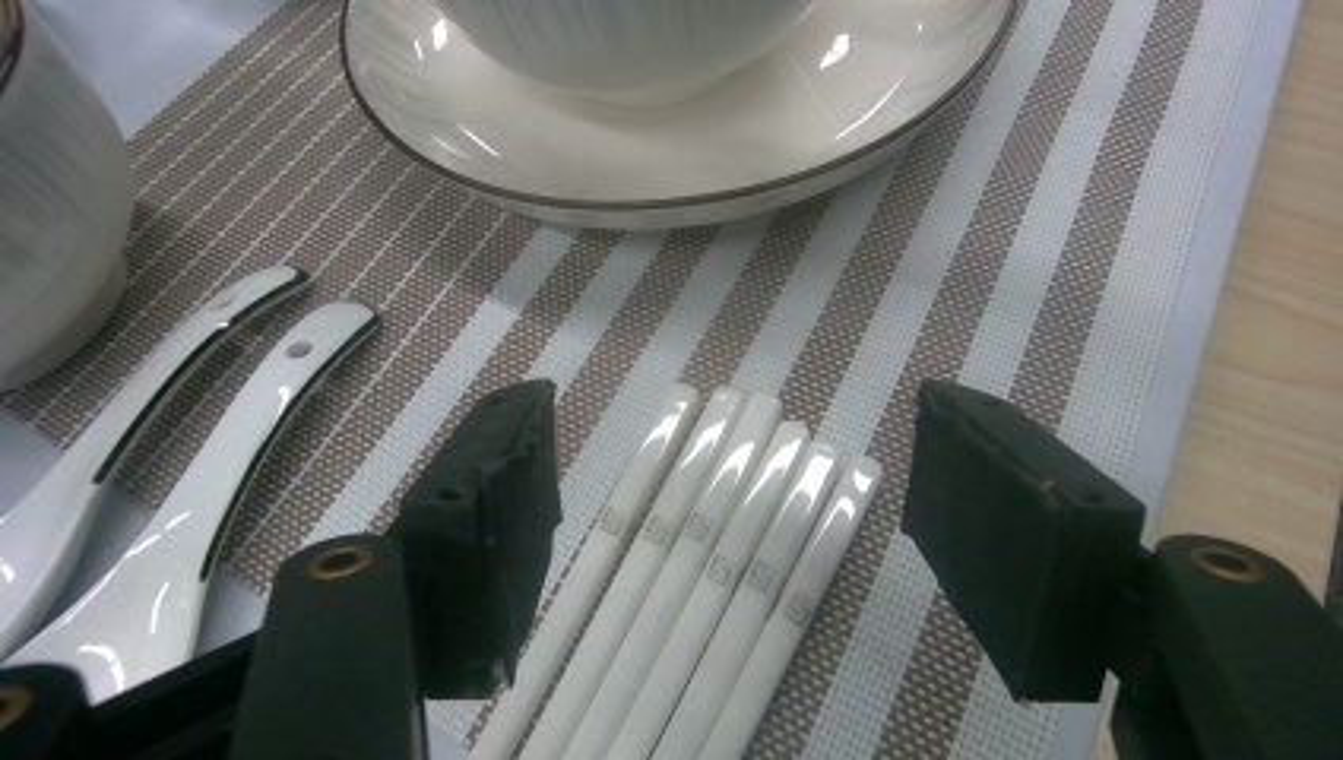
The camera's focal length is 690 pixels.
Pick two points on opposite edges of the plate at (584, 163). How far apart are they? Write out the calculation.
Real size ≈ 13.4 cm
Edges: (372, 114), (935, 114)
Size in pixels = 935 - 372 = 563 px
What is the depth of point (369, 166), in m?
0.207
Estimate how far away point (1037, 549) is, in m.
0.070
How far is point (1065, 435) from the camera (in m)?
0.147
